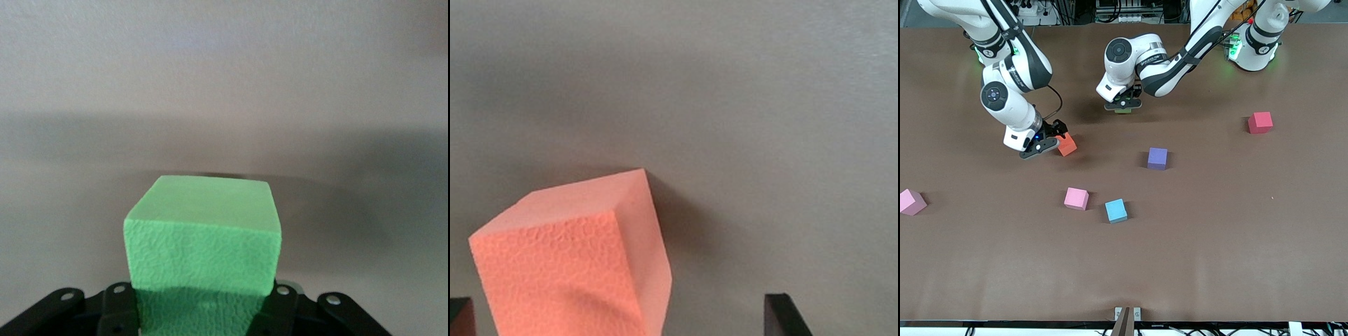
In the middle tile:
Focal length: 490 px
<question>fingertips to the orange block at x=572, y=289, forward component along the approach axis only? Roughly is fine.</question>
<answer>1 centimeter</answer>
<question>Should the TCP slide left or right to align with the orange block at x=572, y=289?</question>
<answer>Left</answer>
